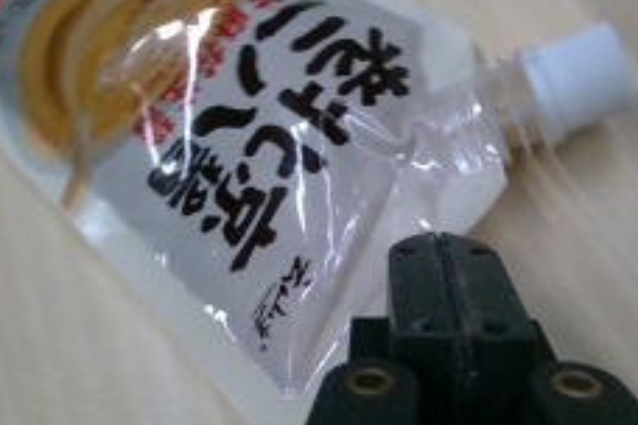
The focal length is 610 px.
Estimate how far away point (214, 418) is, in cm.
12.2
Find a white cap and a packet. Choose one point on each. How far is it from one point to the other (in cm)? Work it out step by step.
White cap: pixel (577, 68), depth ≈ 11.9 cm
Packet: pixel (197, 76), depth ≈ 13.6 cm
Difference in the image plane ≈ 8.0 cm
Depth difference = 13.6 - 11.9 = 1.7 cm
Straight-line distance = √(difference in the image plane² + depth difference²) = √(8.0² + 1.7²) = 8.2 cm
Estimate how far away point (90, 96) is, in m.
0.143
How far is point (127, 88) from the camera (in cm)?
14.0
